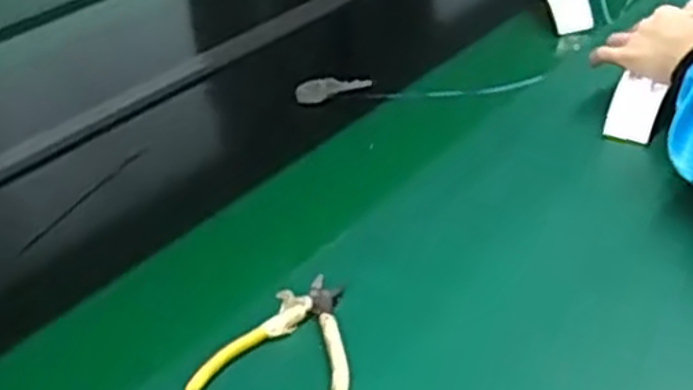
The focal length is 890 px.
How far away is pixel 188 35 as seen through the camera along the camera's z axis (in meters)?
1.777

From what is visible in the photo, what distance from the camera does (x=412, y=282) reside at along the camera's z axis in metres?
0.707

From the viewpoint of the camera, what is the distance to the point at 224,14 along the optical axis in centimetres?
184.4

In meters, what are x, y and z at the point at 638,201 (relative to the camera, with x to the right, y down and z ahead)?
(0.257, 0.005, 0.787)

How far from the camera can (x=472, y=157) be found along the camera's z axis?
869 mm

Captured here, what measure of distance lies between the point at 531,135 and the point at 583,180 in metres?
0.096

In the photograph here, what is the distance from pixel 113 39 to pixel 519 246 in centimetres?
116.5

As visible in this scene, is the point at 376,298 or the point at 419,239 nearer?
the point at 376,298

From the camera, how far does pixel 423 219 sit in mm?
782

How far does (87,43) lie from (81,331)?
1.115 metres

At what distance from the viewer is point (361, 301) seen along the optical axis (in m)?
0.683

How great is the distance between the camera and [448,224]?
0.776 m

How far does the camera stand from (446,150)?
88.2 cm

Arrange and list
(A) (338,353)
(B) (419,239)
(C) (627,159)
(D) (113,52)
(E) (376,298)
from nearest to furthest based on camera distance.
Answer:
(A) (338,353) → (E) (376,298) → (B) (419,239) → (C) (627,159) → (D) (113,52)

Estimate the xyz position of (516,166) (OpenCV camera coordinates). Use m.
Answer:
(0.163, -0.027, 0.856)

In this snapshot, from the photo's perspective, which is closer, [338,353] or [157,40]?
[338,353]

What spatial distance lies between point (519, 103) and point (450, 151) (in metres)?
0.133

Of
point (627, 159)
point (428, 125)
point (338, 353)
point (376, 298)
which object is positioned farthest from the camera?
point (428, 125)

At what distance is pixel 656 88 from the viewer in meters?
0.861

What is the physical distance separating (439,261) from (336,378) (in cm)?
16.9

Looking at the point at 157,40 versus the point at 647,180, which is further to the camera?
the point at 157,40

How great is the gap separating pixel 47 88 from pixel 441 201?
41.78 inches

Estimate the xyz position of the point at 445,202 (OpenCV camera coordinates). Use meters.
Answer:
(0.089, 0.007, 0.805)
